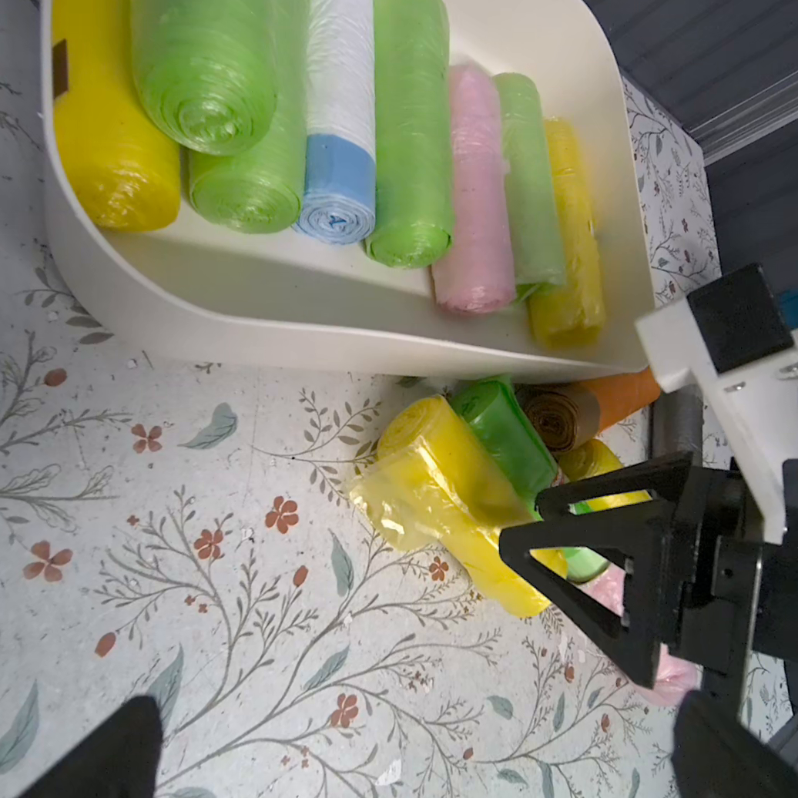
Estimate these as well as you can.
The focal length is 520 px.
Operator: If you compare how far the crinkled pale-green cylindrical roll seen at (524,135) and the light green roll seen at (200,8) are from the gripper's fingertips, which one is closer?
Robot: The light green roll.
Operator: From the camera's view, to reach the crinkled pale-green cylindrical roll seen at (524,135), which way must the storage box seen at (179,306) travel horizontally?
Robot: Right.
Operator: Down or up in the picture: which way must the light green roll seen at (200,8) go to end up at the storage box seen at (179,306)?
Robot: Down.
Operator: Is the storage box seen at (179,306) farther from the camera or closer to it than the crinkled pale-green cylindrical roll seen at (524,135)?
Robot: Closer.
